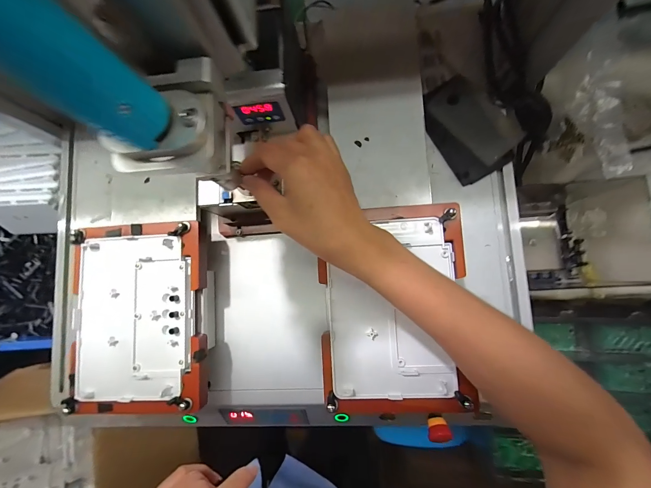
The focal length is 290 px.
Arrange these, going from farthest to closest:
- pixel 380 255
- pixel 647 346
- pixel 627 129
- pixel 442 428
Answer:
pixel 647 346
pixel 627 129
pixel 442 428
pixel 380 255

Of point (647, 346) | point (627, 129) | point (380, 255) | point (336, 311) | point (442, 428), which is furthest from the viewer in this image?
point (647, 346)

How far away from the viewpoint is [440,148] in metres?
0.384

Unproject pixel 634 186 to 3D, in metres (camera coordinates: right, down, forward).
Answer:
(0.413, -0.077, 0.386)

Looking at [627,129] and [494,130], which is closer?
[494,130]

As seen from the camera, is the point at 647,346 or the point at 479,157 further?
the point at 647,346

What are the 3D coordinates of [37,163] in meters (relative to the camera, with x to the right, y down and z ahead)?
(-0.496, -0.139, 0.498)

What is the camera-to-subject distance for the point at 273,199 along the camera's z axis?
0.252 metres

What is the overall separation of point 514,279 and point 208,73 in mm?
393

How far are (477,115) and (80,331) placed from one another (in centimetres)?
56.5

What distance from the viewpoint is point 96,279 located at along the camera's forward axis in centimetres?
35.4

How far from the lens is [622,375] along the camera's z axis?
599 millimetres

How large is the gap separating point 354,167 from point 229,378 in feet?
1.055

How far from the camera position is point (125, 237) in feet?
1.151

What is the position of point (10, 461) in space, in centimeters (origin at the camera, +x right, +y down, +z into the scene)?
(-65.8, 45.3, 60.3)

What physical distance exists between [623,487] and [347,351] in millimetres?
214

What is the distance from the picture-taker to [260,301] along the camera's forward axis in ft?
1.306

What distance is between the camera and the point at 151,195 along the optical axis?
1.273ft

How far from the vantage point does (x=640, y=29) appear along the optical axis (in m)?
0.438

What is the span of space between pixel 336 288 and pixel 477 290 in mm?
190

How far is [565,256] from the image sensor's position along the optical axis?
0.479m

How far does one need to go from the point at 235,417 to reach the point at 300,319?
16.0 cm

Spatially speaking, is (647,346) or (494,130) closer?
(494,130)
